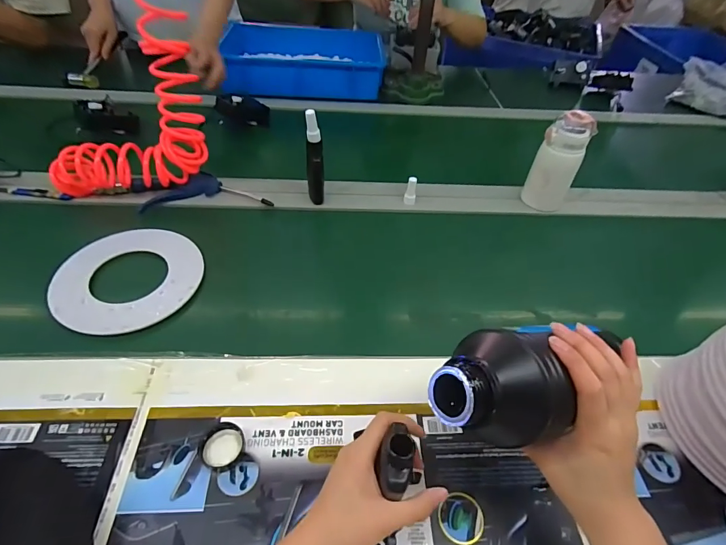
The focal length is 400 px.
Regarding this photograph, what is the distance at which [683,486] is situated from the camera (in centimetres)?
42.3

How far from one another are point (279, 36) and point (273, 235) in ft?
2.485

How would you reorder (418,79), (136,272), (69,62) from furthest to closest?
(69,62)
(418,79)
(136,272)

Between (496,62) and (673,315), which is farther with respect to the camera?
(496,62)

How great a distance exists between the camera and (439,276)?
762 mm

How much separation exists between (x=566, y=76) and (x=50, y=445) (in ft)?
4.409

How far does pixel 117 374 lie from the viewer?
18.40 inches

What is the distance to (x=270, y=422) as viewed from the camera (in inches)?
17.55

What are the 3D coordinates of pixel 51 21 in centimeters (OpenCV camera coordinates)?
(-77.5, -62.4, 100.3)

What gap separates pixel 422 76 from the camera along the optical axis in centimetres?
99.0

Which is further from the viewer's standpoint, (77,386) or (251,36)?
(251,36)

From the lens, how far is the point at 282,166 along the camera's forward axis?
100.9 centimetres

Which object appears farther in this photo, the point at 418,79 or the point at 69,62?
the point at 69,62

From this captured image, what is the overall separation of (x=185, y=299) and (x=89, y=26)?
0.807 metres

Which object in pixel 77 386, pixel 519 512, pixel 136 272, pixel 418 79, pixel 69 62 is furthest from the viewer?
pixel 69 62

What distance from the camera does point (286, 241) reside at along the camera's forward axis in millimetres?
682

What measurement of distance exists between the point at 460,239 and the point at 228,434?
517 millimetres

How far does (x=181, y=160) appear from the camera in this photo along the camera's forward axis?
2.104ft

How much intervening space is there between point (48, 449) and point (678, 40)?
2.360 metres

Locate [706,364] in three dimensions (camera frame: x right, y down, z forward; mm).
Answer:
(348, 93, 409)

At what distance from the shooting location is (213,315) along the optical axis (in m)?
0.599

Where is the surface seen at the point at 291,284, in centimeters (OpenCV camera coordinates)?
(-12.2, 2.1, 69.3)

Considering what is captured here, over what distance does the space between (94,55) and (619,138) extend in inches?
50.45
